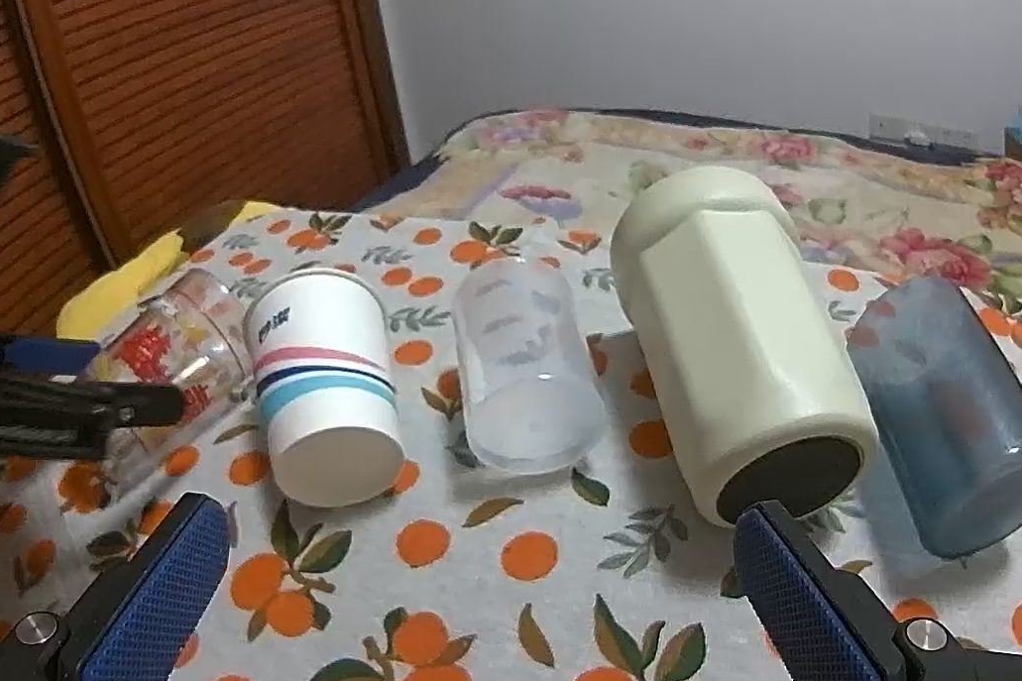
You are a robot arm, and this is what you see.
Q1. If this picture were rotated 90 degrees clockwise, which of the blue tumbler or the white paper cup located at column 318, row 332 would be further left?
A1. the blue tumbler

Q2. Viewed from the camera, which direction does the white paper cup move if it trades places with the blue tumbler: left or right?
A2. right

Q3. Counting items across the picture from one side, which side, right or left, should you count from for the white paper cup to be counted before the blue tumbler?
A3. left

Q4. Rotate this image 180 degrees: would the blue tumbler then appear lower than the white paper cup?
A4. no

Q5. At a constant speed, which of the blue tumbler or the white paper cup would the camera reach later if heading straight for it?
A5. the white paper cup

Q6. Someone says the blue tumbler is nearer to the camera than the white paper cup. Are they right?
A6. yes

